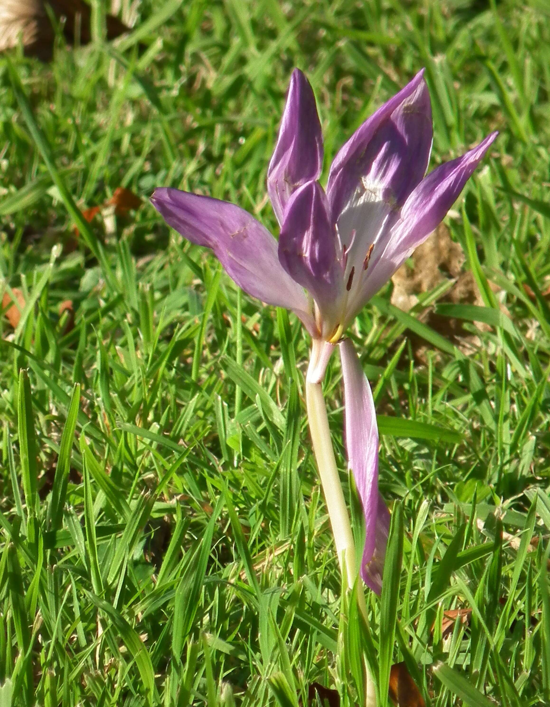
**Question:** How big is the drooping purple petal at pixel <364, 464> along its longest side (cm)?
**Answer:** 5.8 centimetres

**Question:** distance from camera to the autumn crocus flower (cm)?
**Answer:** 29.6 centimetres

